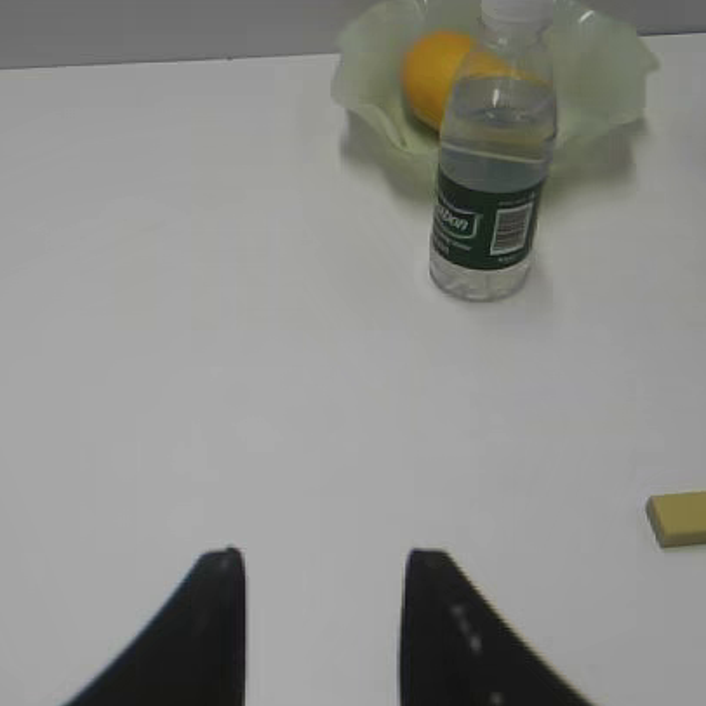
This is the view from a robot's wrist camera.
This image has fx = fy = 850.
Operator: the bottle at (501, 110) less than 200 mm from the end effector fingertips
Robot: No
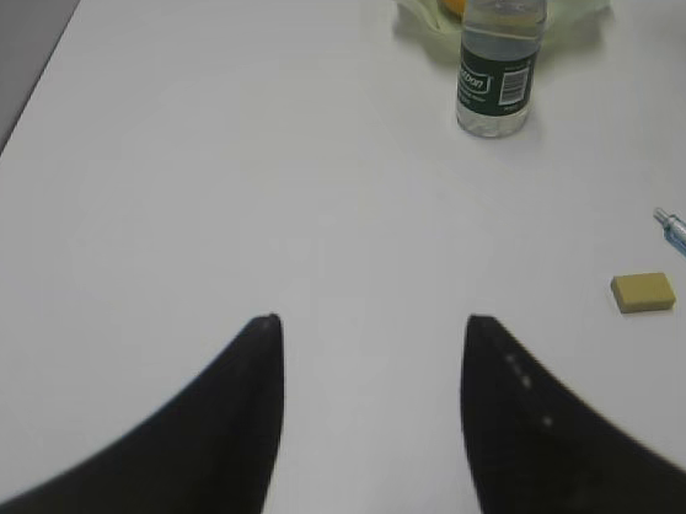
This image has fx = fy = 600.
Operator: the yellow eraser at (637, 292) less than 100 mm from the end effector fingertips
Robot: No
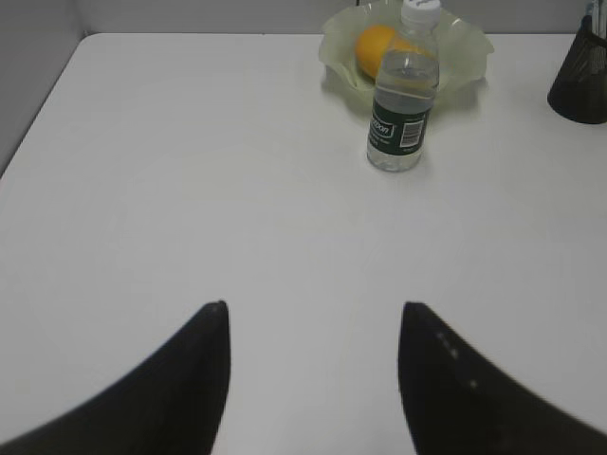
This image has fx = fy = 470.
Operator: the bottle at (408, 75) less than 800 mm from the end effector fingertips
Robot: Yes
